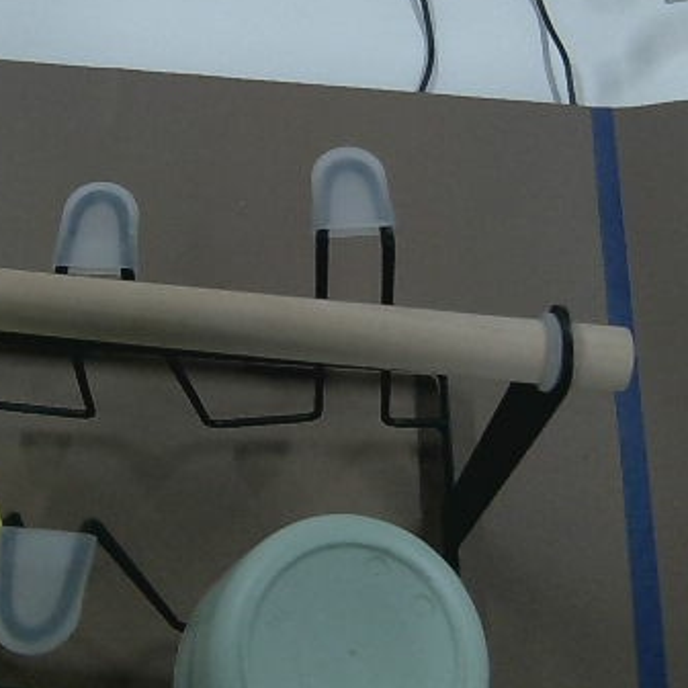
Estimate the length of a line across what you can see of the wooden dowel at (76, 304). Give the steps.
Actual size ≈ 1.3 cm
Edges: (73, 336), (79, 279)
Size in pixels = √((79 − 73)² + (336 − 279)²) = 57 px
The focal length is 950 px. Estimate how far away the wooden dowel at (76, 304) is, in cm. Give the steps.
Distance from the camera = focal length × actual size / size in pixels = 950 × 1.3 / 57 = 21.7 cm
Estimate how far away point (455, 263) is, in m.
0.41
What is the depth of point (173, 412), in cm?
38.0
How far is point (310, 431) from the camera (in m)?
0.38
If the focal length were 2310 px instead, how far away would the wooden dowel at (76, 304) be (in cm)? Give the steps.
Distance from the camera = focal length × actual size / size in pixels = 2310 × 1.3 / 57 = 52.7 cm
